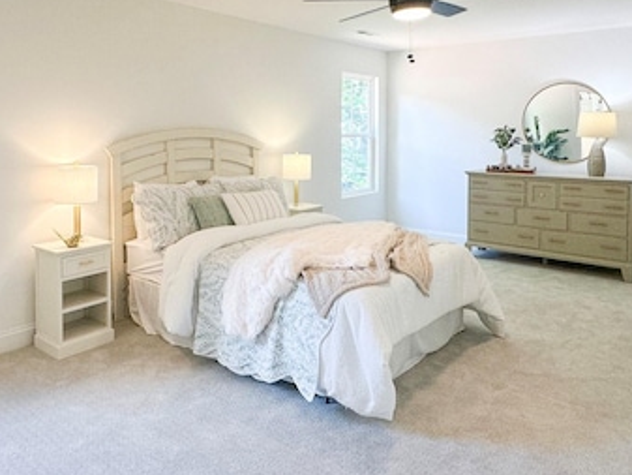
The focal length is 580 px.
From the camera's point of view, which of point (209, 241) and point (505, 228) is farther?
point (505, 228)

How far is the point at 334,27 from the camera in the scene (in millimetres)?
5813

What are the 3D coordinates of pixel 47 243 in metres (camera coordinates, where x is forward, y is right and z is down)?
(3.88, -1.87, 0.04)

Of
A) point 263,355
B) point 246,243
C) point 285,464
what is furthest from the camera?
point 246,243

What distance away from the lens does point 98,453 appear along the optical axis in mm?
2581

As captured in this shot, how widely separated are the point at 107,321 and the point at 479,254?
14.9 feet

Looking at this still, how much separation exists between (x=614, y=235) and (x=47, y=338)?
5.14m

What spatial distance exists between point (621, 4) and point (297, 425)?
449cm

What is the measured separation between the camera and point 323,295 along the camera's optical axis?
304cm

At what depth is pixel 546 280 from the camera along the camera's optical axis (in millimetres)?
5795

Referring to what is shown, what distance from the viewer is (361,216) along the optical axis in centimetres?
742

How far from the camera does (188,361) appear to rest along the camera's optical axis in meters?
3.69

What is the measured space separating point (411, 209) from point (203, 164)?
352cm

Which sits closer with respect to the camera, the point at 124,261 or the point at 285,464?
the point at 285,464

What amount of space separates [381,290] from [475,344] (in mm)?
1284

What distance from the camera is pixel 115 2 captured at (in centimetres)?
418

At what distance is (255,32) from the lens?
5.53 m

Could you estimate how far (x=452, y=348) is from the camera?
3.98 m

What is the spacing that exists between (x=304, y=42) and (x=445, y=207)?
109 inches

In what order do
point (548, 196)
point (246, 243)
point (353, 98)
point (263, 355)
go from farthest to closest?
1. point (353, 98)
2. point (548, 196)
3. point (246, 243)
4. point (263, 355)

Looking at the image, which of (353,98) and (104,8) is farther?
(353,98)

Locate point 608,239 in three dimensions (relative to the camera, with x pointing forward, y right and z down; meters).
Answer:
(5.87, 2.81, 0.01)

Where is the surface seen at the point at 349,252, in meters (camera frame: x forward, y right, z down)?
(3.34, 0.18, 0.08)
